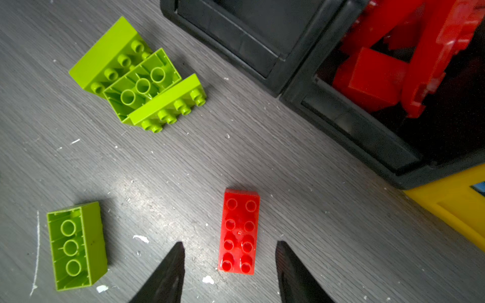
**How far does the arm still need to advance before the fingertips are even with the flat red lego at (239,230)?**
About 1.6 in.

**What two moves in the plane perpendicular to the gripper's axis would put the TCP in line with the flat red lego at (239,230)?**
0.1 in to the right, 1.3 in down.

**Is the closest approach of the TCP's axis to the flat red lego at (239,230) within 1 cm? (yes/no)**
no

